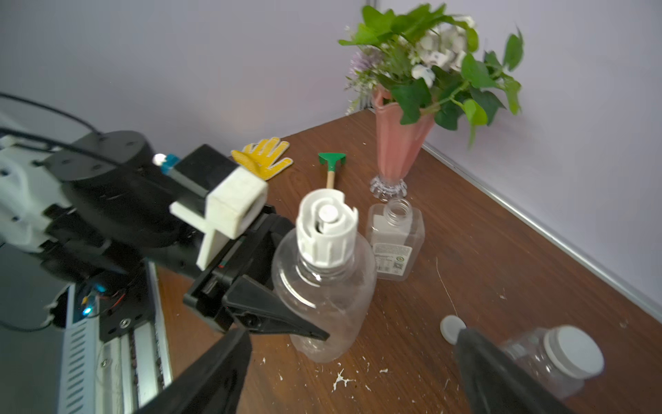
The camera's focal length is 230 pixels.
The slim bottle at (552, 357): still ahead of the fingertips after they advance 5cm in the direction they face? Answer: yes
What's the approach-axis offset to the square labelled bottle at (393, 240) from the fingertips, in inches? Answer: approx. 9.2in
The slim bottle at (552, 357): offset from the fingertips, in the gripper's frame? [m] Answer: right: 0.211m, down: 0.143m, forward: 0.086m
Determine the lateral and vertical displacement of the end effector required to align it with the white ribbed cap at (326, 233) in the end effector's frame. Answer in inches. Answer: left: 0.3in, up: 1.1in
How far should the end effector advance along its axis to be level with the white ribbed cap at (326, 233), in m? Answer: approx. 0.033m
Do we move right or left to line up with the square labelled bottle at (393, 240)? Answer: right
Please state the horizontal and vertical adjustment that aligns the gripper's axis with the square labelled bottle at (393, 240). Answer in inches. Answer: right: 3.0in, down: 4.3in
